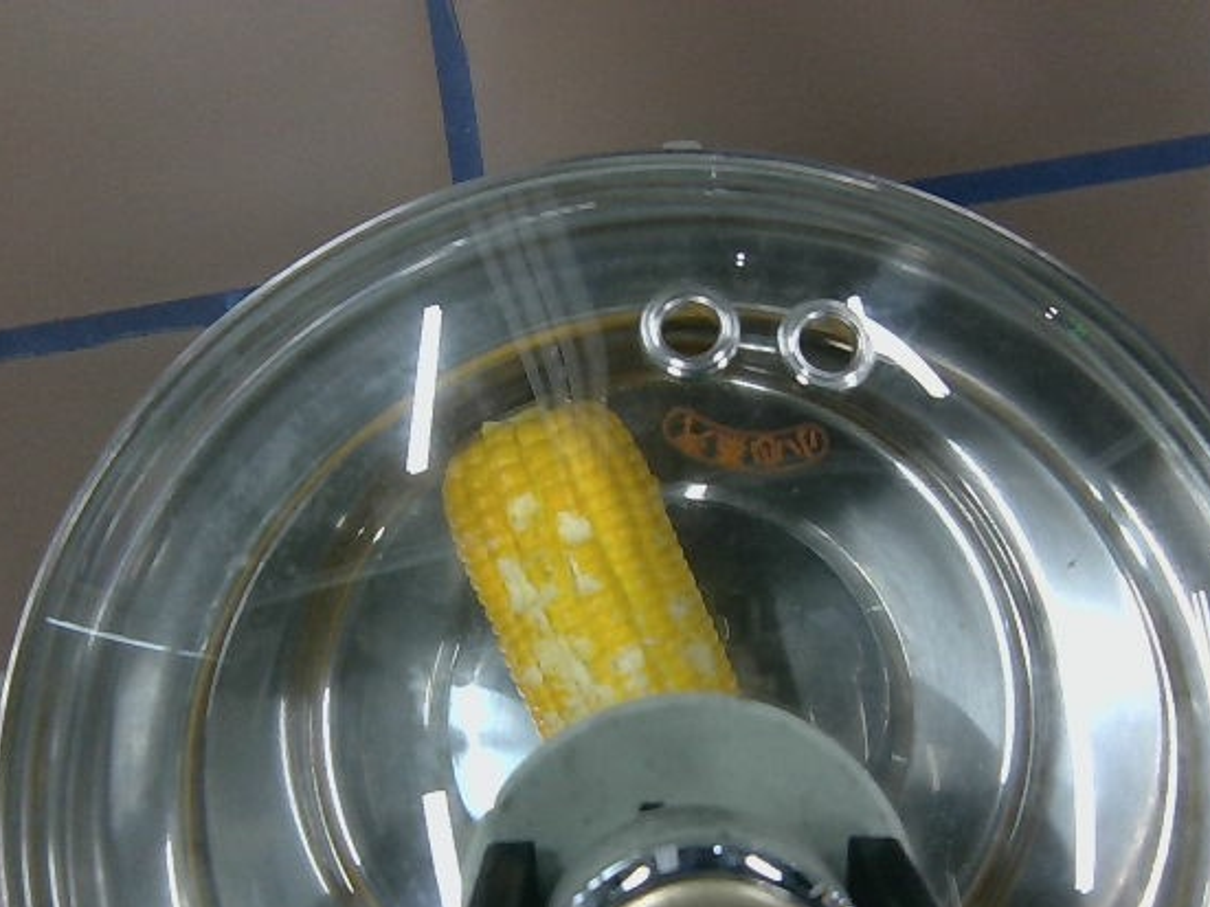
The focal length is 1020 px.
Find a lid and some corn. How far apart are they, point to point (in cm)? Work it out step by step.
Lid: pixel (978, 539), depth ≈ 24.2 cm
Corn: pixel (558, 521), depth ≈ 22.5 cm
Difference across the image ≈ 9.9 cm
Depth difference = 24.2 − 22.5 = 1.7 cm
Total distance = √(difference across the image² + depth difference²) = √(9.9² + 1.7²) = 10.0 cm
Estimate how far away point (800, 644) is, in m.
0.28
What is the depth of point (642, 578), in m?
0.23
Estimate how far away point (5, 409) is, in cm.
31.9
